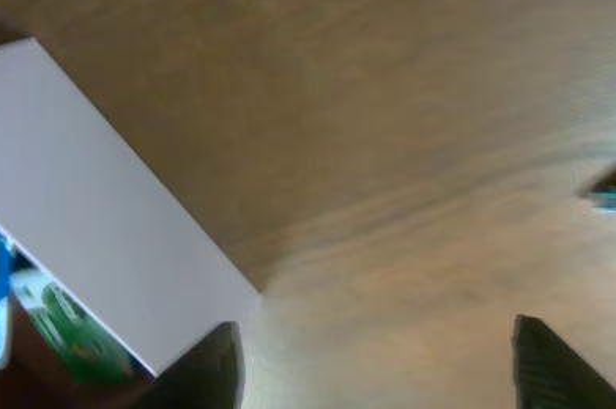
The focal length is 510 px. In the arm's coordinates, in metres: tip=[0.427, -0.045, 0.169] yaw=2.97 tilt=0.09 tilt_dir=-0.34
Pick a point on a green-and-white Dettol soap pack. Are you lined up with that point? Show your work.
Green-and-white Dettol soap pack: pixel (96, 359)
Going straight down, the gripper lands at: (397, 91)
Offset right in the picture ~ -0.179 m
Offset up in the picture ~ -0.167 m
Picture right, in the arm's axes = (cos(yaw), sin(yaw)) = (cos(2.97), sin(2.97)) = (-0.985, 0.171)
Picture up, in the arm's axes = (-sin(yaw), cos(yaw)) = (-0.171, -0.985)
Move = offset right * picture right + offset up * picture up = -0.179 * (-0.985, 0.171) + (-0.167) * (-0.171, -0.985) = (0.205, 0.134) m
Target = tip + move = (0.427, -0.045) + (0.205, 0.134) = (0.632, 0.089) m
Length of the move = sqrt(0.205**2 + 0.134**2) = 0.245 m
Lined up (within 0.02 m)? 0.245 >= 0.02, so no
